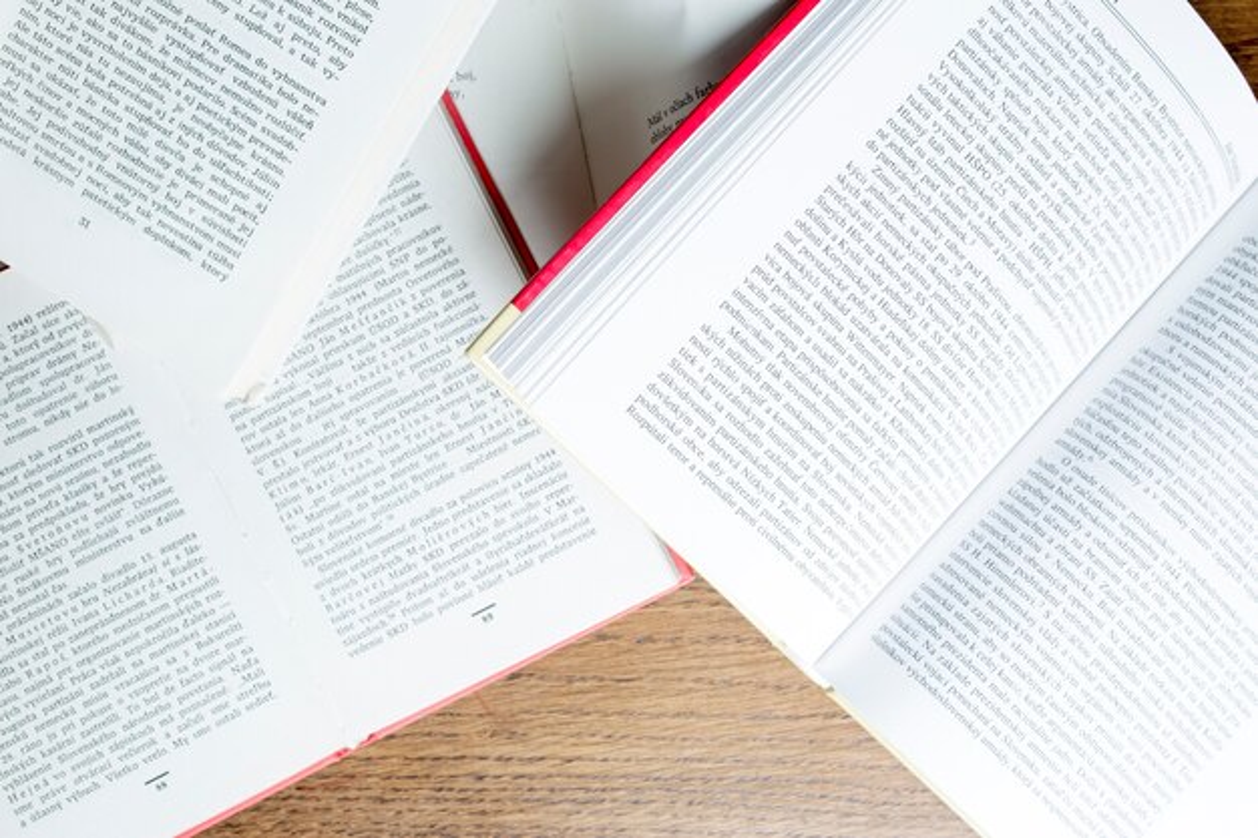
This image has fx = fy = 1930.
Distance, pixel (x=621, y=113) to the book page at (x=418, y=471)? Report lengths in centimetres. 12.7 cm
Please give distance of pixel (x=366, y=551) from pixel (x=839, y=632). Report lengths in centimetres. 14.7 cm
Can you tell how far the book page at (x=418, y=471) is from the camera? Report lengths in centimetres. 59.6 cm
